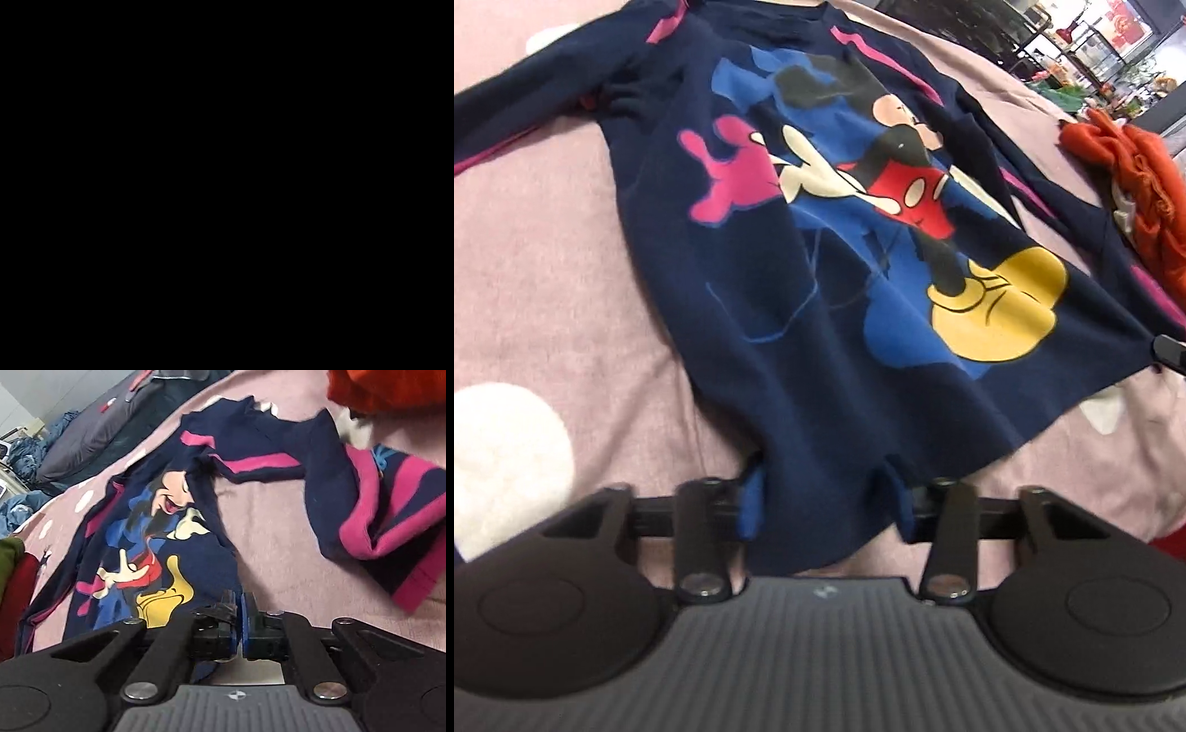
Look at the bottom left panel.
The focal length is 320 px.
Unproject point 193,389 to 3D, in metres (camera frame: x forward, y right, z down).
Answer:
(0.950, -0.102, -0.525)

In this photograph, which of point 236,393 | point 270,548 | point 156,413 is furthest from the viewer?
point 156,413

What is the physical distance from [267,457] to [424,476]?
0.697 feet

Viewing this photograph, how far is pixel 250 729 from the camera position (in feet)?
0.16

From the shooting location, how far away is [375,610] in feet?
0.55

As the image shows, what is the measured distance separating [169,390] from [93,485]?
42.8cm

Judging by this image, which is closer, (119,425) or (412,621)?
(412,621)

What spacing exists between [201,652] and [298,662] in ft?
0.12

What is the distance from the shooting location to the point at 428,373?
0.12 metres

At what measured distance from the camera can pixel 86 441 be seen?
132.3 cm

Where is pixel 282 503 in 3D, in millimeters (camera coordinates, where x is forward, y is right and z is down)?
(279, 52, -42)

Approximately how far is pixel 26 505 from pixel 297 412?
1123 mm

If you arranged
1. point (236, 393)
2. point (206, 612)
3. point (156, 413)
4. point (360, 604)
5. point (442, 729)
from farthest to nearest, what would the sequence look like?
point (156, 413) → point (236, 393) → point (360, 604) → point (206, 612) → point (442, 729)

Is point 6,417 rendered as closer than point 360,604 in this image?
No

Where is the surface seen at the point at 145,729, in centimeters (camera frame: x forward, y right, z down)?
(4.8, -1.4, 3.1)

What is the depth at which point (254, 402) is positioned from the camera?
0.42 m

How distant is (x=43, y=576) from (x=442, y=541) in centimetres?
75.0

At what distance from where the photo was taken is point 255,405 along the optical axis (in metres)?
0.42

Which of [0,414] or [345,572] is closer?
[345,572]

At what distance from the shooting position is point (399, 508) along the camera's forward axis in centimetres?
12.6

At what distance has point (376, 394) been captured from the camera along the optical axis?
15.2 centimetres

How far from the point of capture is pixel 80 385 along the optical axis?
1970mm
